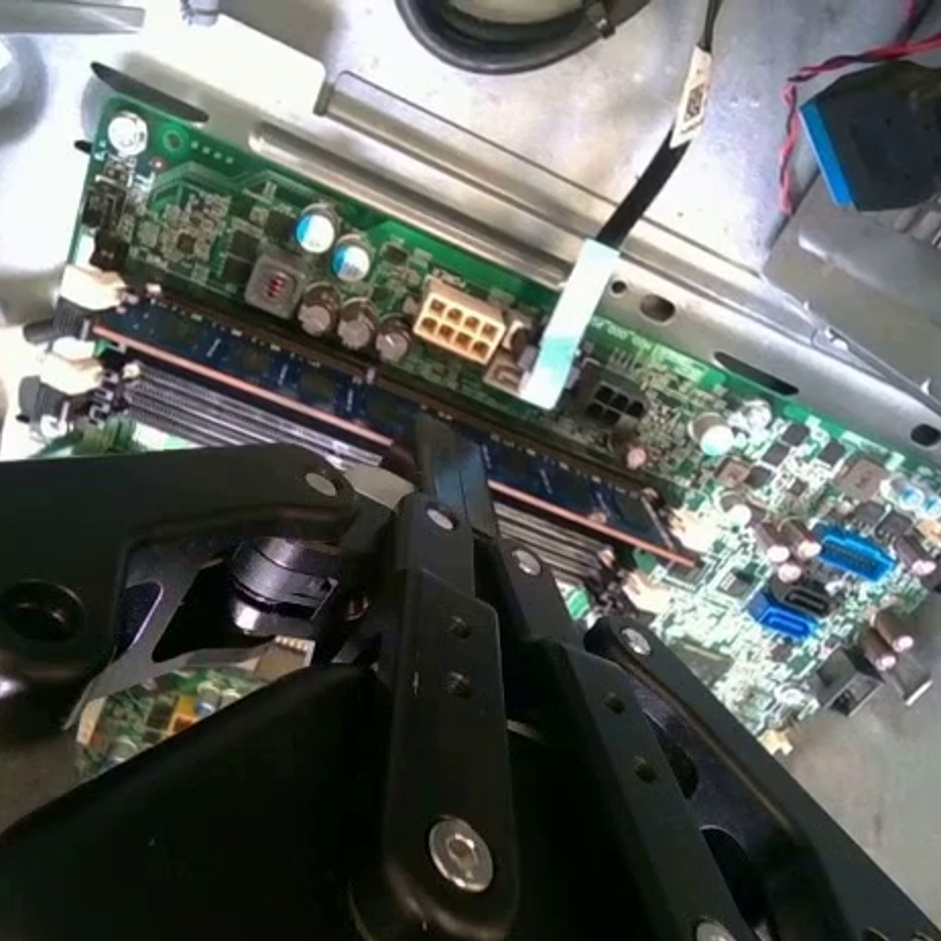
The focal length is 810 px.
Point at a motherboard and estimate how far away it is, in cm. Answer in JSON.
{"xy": [687, 498], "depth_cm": 21.0}
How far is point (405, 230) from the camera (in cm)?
17.7
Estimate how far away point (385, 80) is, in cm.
17.4
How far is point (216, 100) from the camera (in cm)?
17.0
